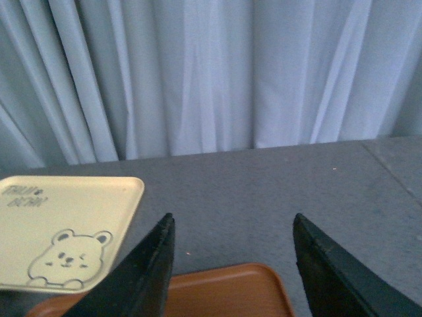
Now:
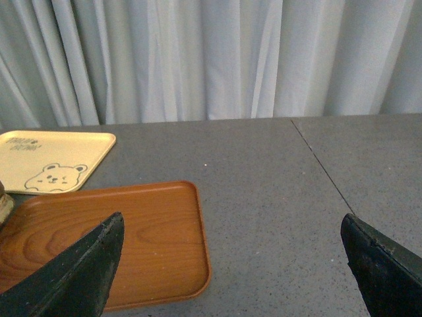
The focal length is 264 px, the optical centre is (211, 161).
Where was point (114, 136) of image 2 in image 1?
[141, 181]
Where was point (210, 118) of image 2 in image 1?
[259, 146]
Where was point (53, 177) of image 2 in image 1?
[66, 257]
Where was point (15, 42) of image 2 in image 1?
[6, 65]
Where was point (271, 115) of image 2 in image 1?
[335, 139]
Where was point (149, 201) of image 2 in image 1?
[211, 302]
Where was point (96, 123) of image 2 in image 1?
[114, 159]
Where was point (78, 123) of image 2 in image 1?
[92, 160]
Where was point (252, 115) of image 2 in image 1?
[312, 140]
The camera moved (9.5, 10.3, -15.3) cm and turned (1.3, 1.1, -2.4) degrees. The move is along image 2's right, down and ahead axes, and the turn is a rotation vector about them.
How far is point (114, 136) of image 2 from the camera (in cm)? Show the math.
Match in image 1: (141, 181)
Lens distortion: small
Corrected for the turn = (141, 181) rotated by (-1.3, -1.1, 2.4) degrees = (135, 184)
Shift in y = 184 − 136 = 48 px
Pixels from centre = 184 − 161 = 23 px
Depth = (focal length × move down − pixels from centre × move ahead) / shift = (264 × 10.3 − 23 × (-15.3)) / 48 = (2719.2 − (-351.9)) / 48 = 3071.1 / 48 = 64.0 cm
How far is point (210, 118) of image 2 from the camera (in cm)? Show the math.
Match in image 1: (259, 146)
Lens distortion: small
Corrected for the turn = (259, 146) rotated by (-1.3, -1.1, 2.4) degrees = (254, 154)
Shift in x = 254 − 210 = 44 px
Pixels from centre = 254 − 211 = 43 px
Depth = (focal length × move right − pixels from centre × move ahead) / shift = (264 × 9.5 − 43 × (-15.3)) / 44 = (2508 − (-657.9)) / 44 = 3165.9 / 44 = 72.0 cm
